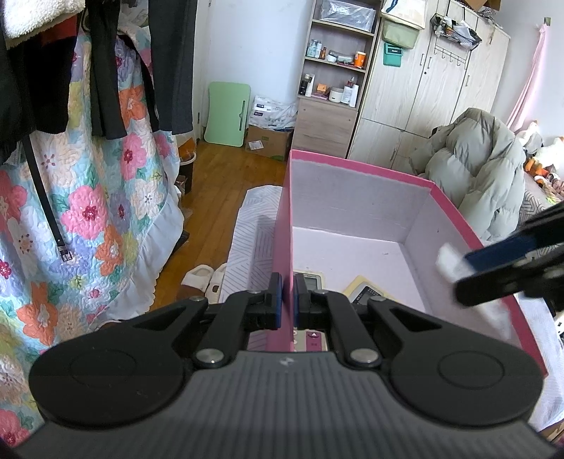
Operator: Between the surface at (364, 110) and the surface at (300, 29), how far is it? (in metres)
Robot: 0.9
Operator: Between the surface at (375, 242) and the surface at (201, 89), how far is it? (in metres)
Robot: 2.3
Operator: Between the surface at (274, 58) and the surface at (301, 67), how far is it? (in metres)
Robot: 0.4
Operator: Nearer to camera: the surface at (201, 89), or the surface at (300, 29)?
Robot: surface at (300, 29)
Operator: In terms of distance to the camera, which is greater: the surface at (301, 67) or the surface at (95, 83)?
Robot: surface at (301, 67)
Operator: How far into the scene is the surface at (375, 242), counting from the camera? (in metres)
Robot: 0.4
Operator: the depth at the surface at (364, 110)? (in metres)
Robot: 1.8
